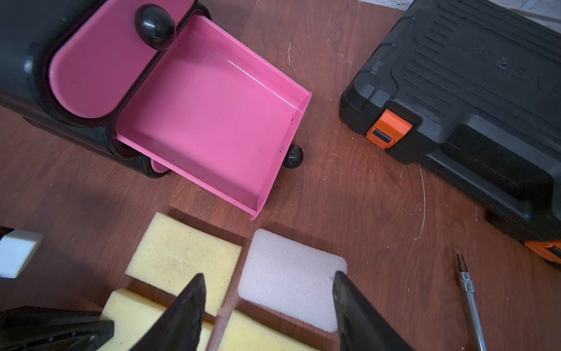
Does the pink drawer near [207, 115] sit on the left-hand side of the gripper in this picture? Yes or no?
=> yes
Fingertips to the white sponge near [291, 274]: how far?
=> 14.0cm
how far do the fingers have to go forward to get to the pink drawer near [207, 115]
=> 18.1cm
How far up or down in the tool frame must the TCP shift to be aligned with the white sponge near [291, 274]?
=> down by 10.7cm
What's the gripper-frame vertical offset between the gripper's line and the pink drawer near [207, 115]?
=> up by 3.8cm
